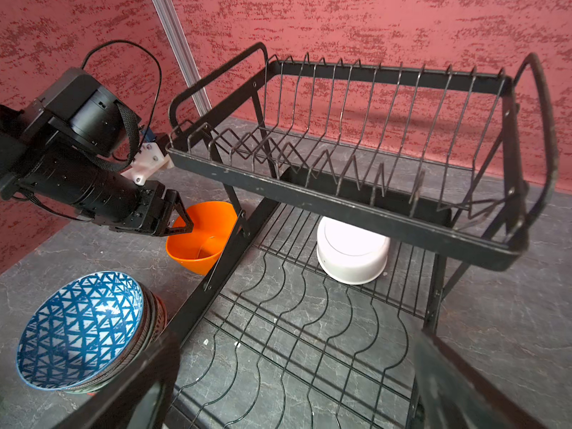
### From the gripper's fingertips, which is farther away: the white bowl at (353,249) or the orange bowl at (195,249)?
The orange bowl.

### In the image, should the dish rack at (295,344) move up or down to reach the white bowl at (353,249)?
Up.

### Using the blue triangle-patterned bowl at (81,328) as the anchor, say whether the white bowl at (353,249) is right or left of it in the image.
Right.

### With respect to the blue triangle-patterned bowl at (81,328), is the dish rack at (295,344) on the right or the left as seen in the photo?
Right.

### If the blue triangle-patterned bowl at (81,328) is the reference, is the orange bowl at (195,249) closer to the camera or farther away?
Farther.

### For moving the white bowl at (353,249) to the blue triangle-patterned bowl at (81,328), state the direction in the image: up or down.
Down.

